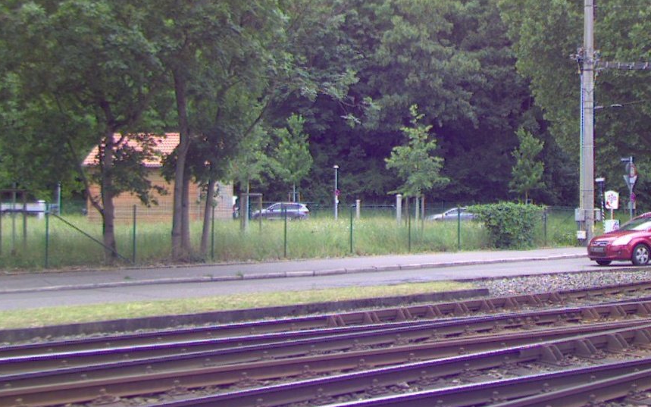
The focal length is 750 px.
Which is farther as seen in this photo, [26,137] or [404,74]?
[404,74]

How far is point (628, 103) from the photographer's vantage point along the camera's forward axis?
1776 inches

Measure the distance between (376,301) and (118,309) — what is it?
13.1ft

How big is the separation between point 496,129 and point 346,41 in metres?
14.5

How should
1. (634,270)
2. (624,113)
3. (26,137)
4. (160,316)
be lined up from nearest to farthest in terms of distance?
(160,316)
(634,270)
(26,137)
(624,113)

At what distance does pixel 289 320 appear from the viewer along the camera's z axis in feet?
32.5

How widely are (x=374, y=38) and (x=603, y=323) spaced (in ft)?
175

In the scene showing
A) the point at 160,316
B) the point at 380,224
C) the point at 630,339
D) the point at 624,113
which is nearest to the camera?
the point at 630,339

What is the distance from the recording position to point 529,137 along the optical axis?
55928 millimetres

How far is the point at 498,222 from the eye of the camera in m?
28.6

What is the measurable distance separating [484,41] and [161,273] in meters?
54.4

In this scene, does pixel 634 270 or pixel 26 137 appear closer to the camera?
pixel 634 270

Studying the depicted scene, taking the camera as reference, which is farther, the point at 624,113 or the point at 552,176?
the point at 552,176

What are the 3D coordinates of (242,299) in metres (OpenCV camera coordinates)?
(-1.17, 1.33, 10.91)

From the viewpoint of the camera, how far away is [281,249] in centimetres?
2365

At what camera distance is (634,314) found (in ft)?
31.4

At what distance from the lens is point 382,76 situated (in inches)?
2304

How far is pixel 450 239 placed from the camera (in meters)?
27.7

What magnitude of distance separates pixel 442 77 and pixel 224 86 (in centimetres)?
3673

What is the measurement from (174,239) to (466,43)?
149ft

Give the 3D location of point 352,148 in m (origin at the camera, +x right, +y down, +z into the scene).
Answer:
(2.32, -4.40, 62.55)

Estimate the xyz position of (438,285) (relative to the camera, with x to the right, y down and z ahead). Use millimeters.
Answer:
(1986, 1371, 12897)

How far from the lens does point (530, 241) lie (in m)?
29.3
